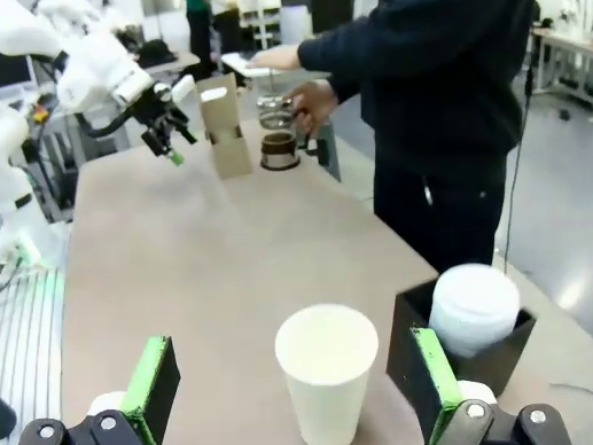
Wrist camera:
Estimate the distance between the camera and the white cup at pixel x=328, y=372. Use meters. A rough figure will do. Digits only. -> 0.3
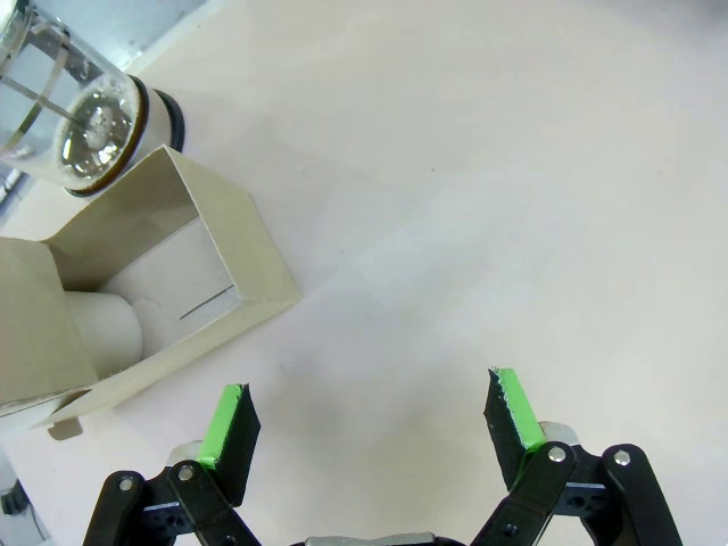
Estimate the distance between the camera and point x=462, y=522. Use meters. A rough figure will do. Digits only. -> 0.2
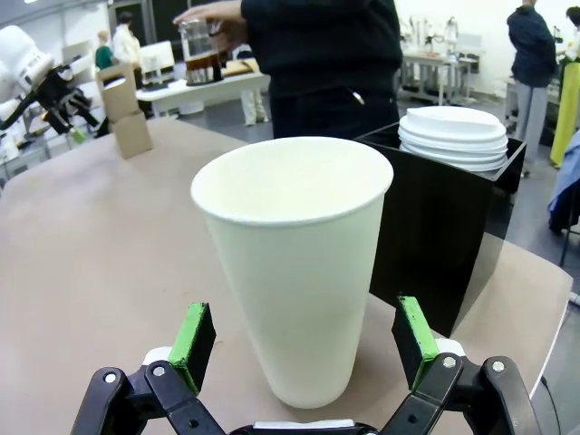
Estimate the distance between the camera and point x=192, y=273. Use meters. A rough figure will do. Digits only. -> 0.3
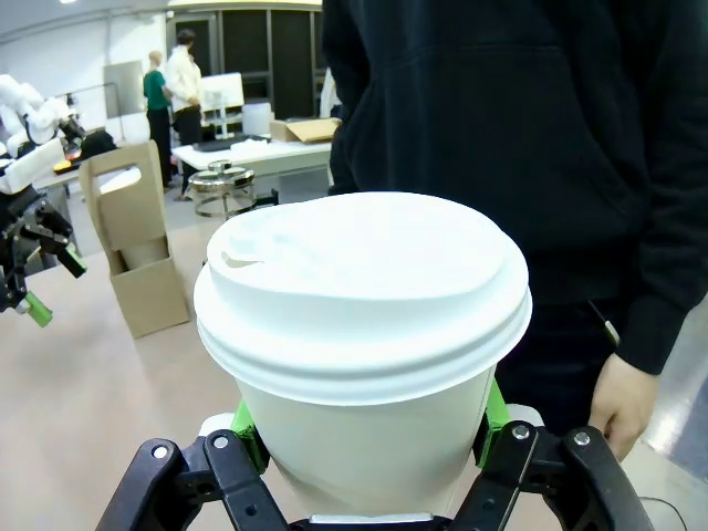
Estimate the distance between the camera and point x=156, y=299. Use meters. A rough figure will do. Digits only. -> 0.5
